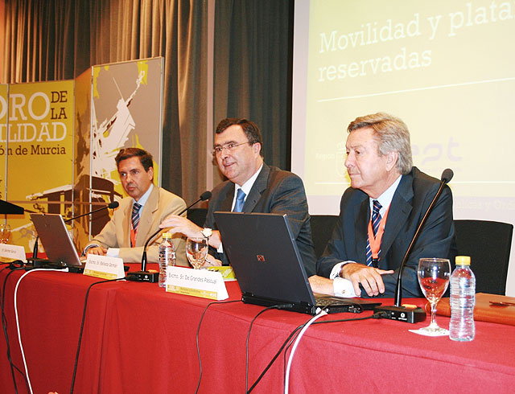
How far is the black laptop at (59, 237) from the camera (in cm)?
247.9
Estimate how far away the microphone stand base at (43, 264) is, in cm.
249.4
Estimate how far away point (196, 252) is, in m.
1.958
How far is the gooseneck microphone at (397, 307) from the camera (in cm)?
136.1
